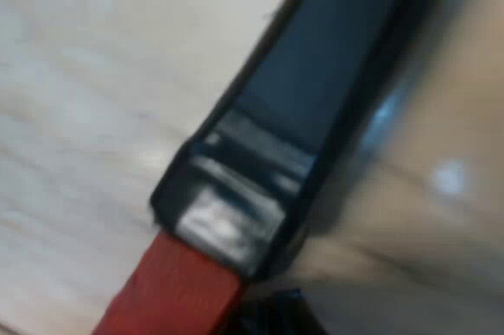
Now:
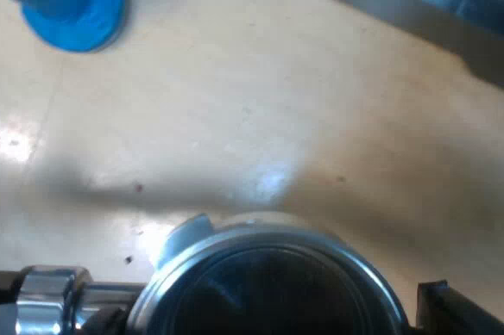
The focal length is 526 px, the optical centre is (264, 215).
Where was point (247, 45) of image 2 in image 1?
out of view
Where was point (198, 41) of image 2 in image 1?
out of view
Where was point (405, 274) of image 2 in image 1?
out of view
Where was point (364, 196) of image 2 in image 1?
out of view
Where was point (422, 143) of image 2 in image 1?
out of view
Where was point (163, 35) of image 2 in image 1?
out of view
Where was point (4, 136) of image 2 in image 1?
out of view
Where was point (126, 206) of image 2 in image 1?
out of view
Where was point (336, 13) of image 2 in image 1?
out of view
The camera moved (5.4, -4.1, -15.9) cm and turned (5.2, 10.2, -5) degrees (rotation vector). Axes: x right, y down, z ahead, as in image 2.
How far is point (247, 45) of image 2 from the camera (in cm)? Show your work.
In image 1: out of view, so can't triangulate
Depth by eye ≈ 24.6 cm
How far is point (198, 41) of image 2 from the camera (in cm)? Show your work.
In image 1: out of view, so can't triangulate
Depth by eye ≈ 24.8 cm
